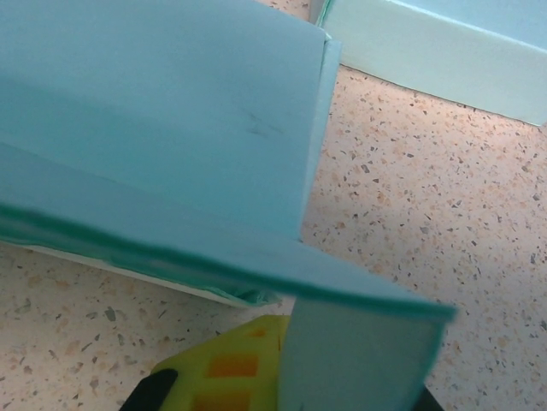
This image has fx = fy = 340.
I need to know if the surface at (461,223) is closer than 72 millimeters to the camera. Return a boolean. False
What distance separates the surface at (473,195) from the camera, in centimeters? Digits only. 17.2
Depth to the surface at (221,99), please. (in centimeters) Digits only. 8.7
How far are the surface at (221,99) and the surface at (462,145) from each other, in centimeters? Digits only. 15.0
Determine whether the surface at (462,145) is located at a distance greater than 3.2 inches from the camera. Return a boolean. True
